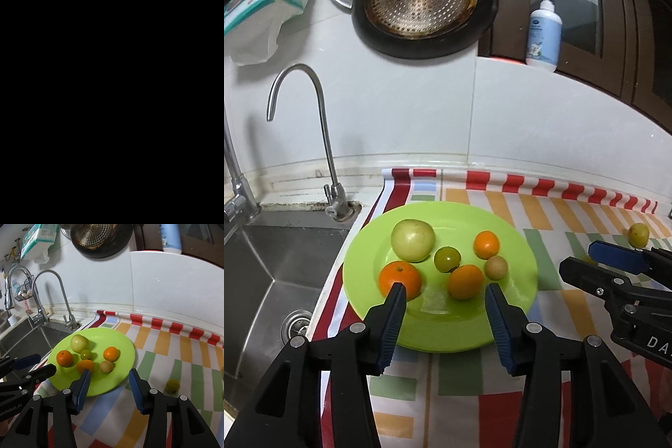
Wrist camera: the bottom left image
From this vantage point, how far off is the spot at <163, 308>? Its depth is about 12 inches.
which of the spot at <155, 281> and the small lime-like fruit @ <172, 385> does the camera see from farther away My answer is the spot at <155, 281>.
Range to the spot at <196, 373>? Looks like 7 inches.
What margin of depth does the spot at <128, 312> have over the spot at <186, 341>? Something like 3 inches.
